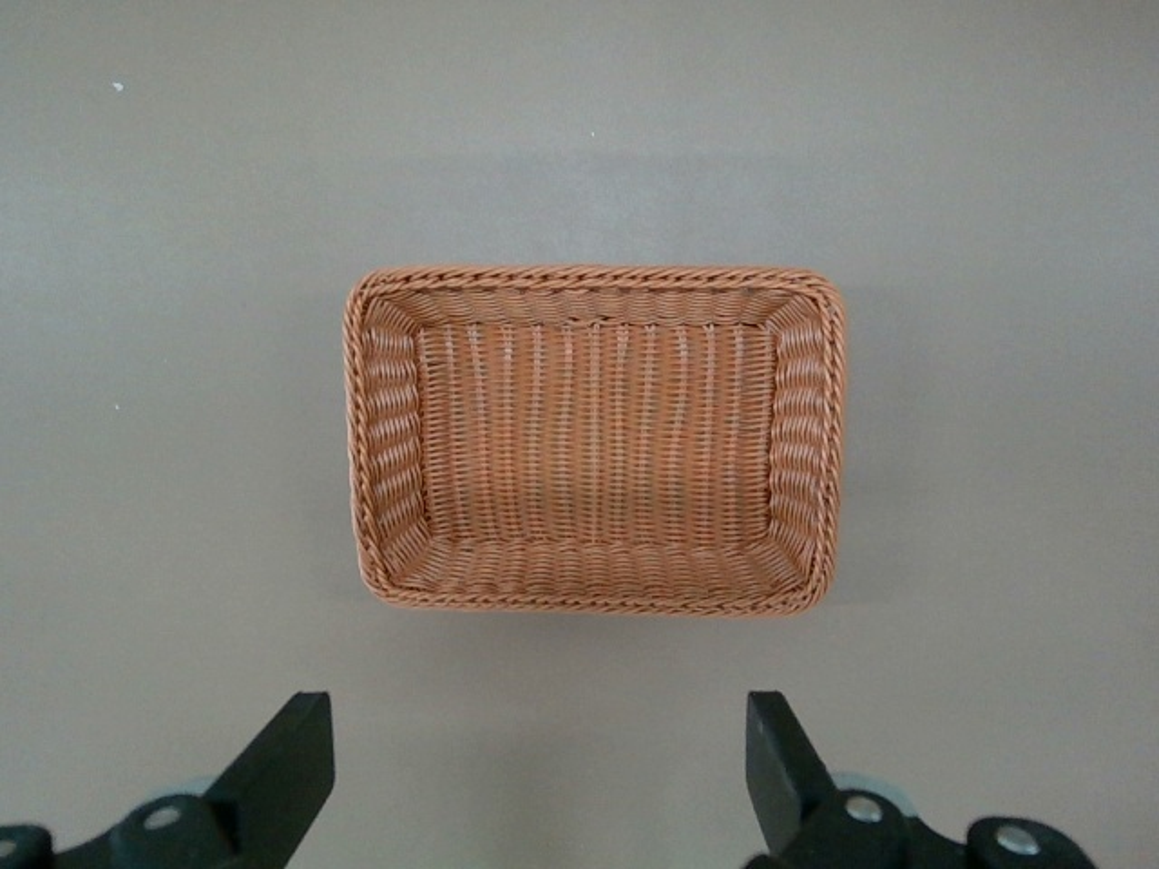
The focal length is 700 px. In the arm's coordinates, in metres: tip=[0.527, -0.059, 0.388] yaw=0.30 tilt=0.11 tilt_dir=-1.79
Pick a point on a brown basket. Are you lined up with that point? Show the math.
Brown basket: pixel (602, 439)
Going straight down, the gripper lands at: (600, 429)
Offset right in the picture ~ 0.001 m
Offset up in the picture ~ -0.008 m
Picture right, in the arm's axes = (cos(yaw), sin(yaw)) = (cos(0.30), sin(0.30)) = (0.955, 0.296)
Picture up, in the arm's axes = (-sin(yaw), cos(yaw)) = (-0.296, 0.955)
Move = offset right * picture right + offset up * picture up = 0.001 * (0.955, 0.296) + (-0.008) * (-0.296, 0.955) = (0.003, -0.007) m
Target = tip + move = (0.527, -0.059) + (0.003, -0.007) = (0.530, -0.066) m
Distance to move = sqrt(0.003**2 + (-0.007)**2) = 0.008 m
Lined up (within 0.02 m)? 0.008 < 0.02, so yes
